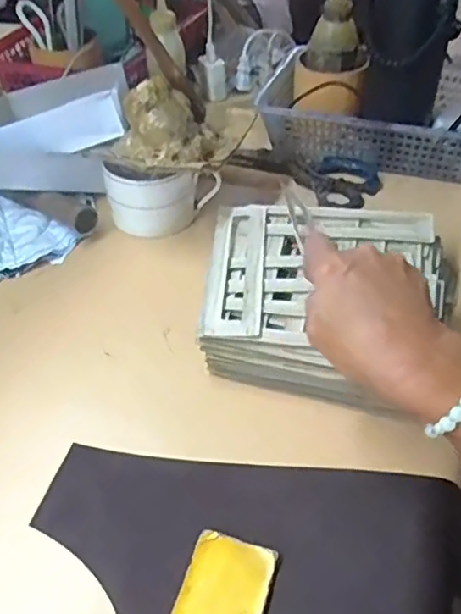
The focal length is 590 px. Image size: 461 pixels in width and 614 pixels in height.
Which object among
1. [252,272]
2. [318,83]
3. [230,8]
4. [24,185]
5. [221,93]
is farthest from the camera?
[230,8]

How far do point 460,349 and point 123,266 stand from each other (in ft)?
1.04

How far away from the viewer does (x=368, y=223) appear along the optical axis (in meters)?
0.51

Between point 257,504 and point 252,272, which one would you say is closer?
point 257,504

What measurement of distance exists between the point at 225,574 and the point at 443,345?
0.17m

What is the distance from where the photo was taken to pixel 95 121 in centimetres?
54.2

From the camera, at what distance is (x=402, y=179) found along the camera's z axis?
2.111 ft

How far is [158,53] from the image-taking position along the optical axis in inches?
19.64

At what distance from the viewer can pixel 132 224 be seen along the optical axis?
0.56 metres

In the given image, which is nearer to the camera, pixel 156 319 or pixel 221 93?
pixel 156 319

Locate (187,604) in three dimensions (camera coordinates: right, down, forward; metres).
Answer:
(-0.024, 0.165, 0.312)

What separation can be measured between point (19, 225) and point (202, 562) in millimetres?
372

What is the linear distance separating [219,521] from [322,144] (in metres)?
0.43

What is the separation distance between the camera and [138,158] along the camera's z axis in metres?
0.52

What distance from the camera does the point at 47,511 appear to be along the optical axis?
0.36 meters

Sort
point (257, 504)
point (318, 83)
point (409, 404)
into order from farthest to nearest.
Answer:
point (318, 83), point (257, 504), point (409, 404)

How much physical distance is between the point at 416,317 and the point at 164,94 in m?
0.29

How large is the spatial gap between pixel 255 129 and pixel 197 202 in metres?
0.13

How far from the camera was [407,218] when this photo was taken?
1.680ft

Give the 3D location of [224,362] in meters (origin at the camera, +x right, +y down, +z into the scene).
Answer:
(-0.005, 0.040, 0.422)

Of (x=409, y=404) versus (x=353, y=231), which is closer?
(x=409, y=404)

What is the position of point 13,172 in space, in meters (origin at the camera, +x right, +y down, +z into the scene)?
(-0.194, -0.120, 0.539)

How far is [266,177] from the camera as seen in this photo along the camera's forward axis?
24.63 inches
